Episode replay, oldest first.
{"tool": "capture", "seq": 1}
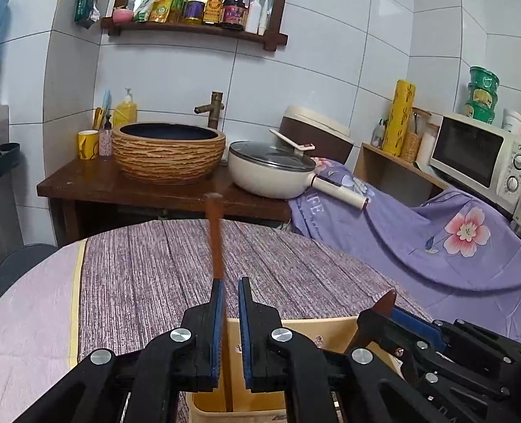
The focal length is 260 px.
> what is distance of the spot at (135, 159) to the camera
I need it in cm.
roughly 65.5 cm
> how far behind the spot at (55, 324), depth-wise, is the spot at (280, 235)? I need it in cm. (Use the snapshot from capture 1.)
roughly 36.4 cm
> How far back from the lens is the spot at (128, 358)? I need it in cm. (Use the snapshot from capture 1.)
roughly 6.7 cm
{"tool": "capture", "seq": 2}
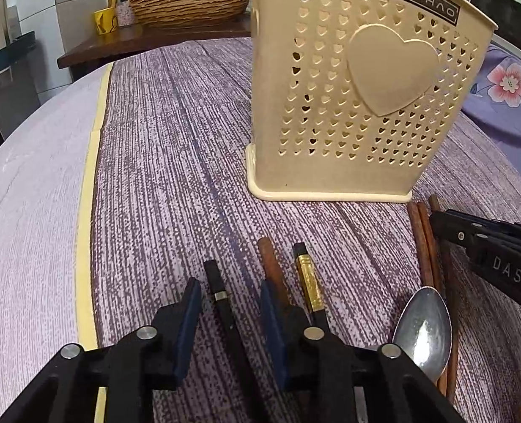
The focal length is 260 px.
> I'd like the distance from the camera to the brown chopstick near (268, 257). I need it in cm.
roughly 13.9 cm
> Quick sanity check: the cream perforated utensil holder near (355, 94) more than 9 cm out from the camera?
yes
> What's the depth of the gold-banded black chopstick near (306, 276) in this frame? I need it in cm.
roughly 13.1 cm
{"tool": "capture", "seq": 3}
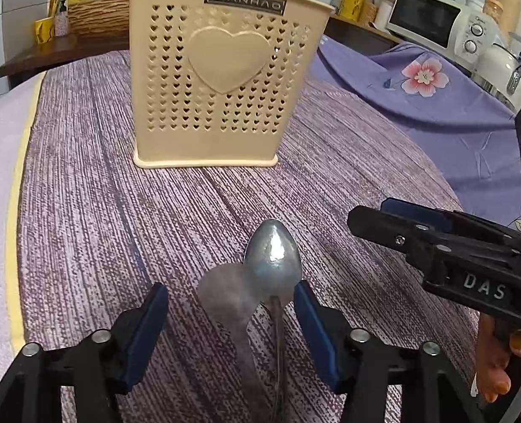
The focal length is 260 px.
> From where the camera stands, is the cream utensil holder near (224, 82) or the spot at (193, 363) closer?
the spot at (193, 363)
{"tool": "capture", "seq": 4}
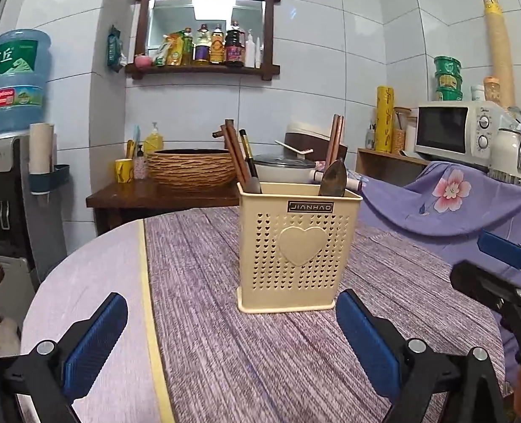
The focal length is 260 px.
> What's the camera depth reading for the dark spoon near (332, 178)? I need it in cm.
roughly 32.5 cm
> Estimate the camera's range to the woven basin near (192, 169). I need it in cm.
roughly 86.9 cm
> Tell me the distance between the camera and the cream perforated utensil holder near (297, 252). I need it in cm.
roughly 29.3 cm
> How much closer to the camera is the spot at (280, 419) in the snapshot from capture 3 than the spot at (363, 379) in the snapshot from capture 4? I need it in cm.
10.7 cm
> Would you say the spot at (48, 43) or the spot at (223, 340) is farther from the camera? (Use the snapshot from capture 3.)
the spot at (48, 43)
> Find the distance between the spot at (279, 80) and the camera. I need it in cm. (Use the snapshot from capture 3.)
roughly 17.8 cm
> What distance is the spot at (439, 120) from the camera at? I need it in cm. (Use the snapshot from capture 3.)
roughly 55.1 cm
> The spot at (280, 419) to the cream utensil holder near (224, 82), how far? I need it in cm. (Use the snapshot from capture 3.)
roughly 21.2 cm
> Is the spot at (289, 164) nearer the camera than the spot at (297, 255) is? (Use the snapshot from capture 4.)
no
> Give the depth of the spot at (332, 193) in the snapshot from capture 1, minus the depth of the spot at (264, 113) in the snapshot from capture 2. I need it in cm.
62.6 cm
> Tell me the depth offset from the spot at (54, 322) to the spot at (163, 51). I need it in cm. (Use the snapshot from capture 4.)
roughly 78.6 cm
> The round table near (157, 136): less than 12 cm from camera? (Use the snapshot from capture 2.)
no
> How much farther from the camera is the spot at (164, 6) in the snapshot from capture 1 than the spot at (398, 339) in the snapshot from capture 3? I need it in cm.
56.3 cm
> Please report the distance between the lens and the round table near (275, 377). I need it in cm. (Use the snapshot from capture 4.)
roughly 21.4 cm
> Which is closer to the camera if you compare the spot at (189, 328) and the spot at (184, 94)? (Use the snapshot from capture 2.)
the spot at (189, 328)
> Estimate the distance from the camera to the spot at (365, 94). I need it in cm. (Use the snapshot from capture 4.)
roughly 133.0 cm
